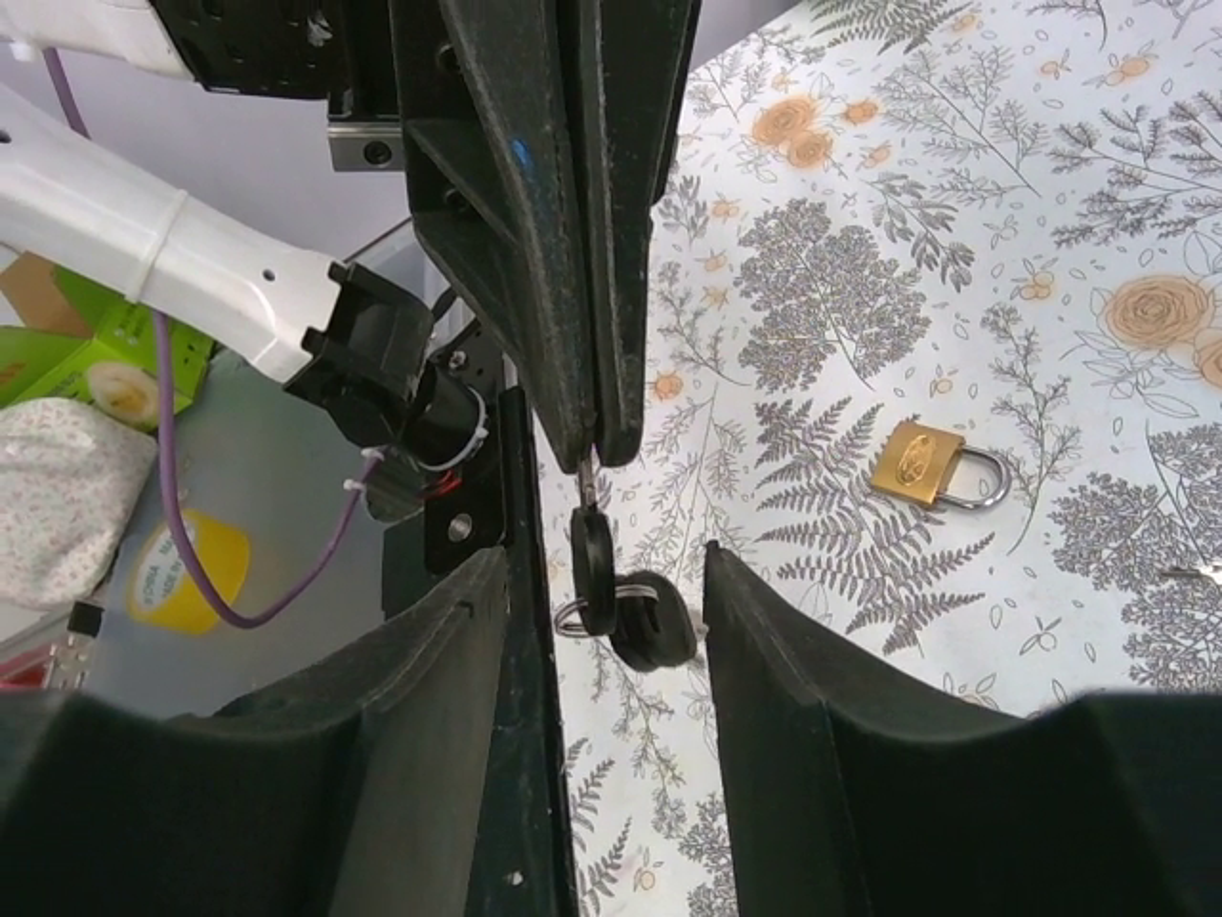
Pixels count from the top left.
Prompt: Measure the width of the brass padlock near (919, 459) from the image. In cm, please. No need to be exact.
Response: 4 centimetres

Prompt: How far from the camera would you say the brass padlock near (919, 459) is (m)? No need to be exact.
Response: 0.35 metres

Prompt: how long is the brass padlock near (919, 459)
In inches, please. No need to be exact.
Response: 2 inches

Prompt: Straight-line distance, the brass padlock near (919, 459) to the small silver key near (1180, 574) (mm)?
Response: 109 millimetres

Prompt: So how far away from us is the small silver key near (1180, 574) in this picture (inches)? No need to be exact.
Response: 11 inches

